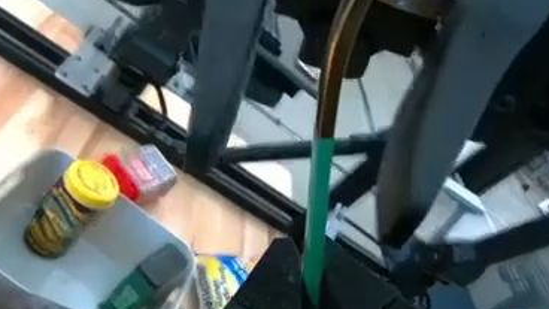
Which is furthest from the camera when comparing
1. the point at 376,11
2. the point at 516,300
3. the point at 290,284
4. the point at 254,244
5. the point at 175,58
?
the point at 516,300

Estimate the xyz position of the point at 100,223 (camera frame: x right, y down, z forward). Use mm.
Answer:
(-185, 73, 502)

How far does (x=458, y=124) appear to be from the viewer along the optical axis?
9.4 cm

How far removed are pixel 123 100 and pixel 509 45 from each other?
2.050ft

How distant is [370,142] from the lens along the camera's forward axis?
0.70m

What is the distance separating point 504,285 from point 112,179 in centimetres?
181.1

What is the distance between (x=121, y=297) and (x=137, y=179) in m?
0.16

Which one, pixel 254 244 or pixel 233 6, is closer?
pixel 233 6

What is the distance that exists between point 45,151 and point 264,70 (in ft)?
2.46

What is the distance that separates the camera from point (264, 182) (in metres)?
0.82

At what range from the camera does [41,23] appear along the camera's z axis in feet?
2.33

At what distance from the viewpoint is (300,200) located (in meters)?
0.88

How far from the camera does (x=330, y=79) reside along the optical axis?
9.6cm

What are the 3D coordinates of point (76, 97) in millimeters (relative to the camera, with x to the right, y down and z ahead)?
(-274, -78, 657)

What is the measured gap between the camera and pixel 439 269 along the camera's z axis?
2.751 feet

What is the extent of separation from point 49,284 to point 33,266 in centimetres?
2.4

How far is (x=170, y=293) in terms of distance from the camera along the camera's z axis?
454 millimetres

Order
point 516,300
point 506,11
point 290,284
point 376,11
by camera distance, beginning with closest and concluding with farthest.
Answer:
point 290,284, point 506,11, point 376,11, point 516,300

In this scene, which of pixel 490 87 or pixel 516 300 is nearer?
pixel 490 87

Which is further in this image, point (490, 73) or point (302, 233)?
point (302, 233)

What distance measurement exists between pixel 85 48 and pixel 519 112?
70.3cm

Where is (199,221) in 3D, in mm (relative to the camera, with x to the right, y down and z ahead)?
(-107, 94, 672)

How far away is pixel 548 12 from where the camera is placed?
0.340 feet
